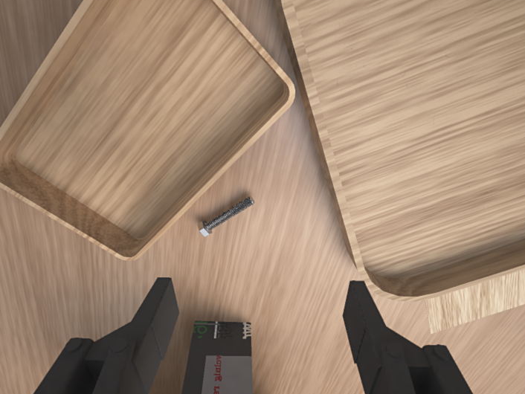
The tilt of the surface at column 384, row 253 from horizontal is 0°.
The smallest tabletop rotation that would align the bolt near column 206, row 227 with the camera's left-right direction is 33°.
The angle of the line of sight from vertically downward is 27°.
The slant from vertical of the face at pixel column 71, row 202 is 1°.
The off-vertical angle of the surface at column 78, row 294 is 90°.
